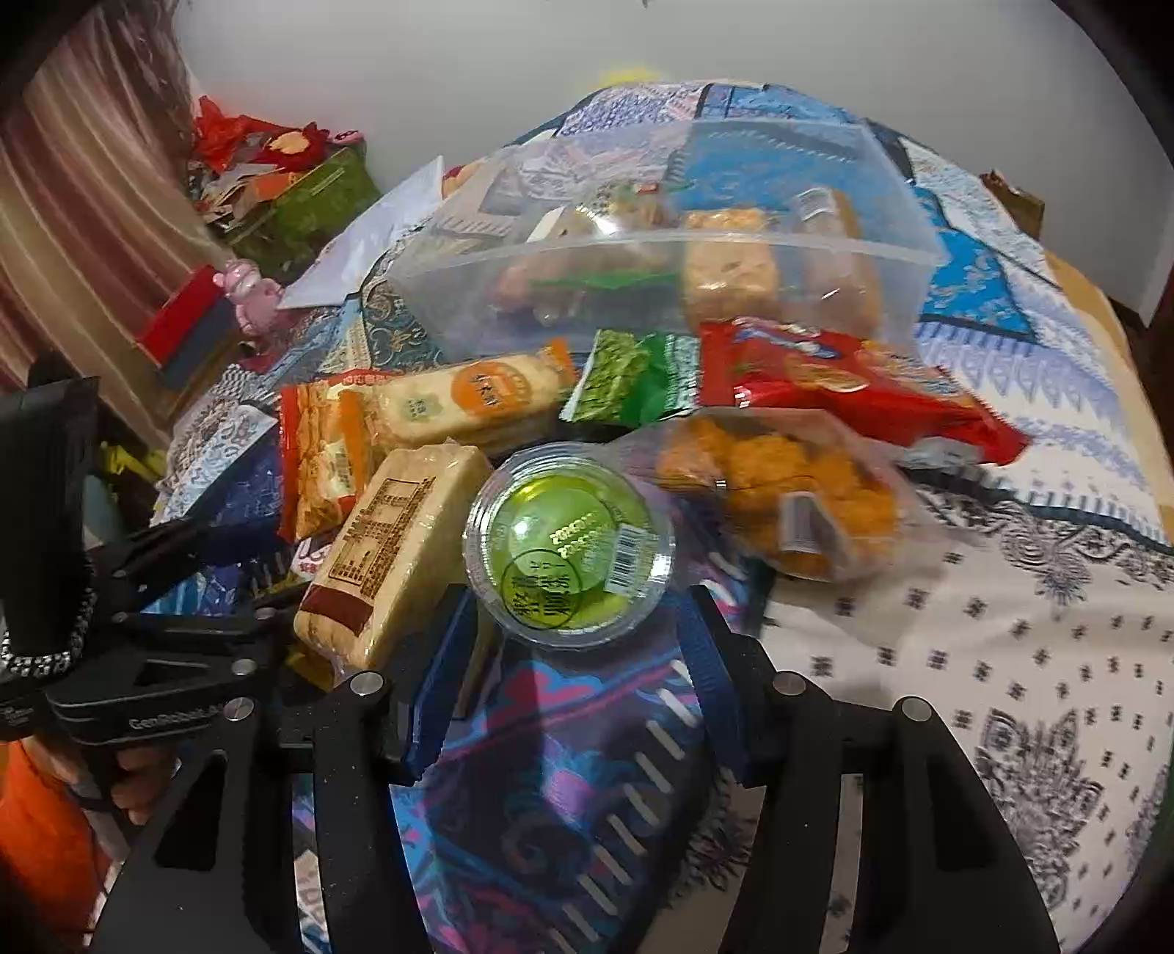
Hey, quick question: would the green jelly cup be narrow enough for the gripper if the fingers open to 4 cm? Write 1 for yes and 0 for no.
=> 0
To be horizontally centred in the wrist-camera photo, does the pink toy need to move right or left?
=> Right
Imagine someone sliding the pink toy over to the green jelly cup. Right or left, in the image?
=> Right
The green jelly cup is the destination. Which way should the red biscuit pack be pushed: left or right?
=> Left
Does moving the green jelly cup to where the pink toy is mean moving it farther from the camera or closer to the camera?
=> Farther
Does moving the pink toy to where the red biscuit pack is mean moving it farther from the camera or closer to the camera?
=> Closer
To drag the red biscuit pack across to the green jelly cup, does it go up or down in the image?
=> Down
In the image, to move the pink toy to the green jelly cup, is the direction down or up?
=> Down
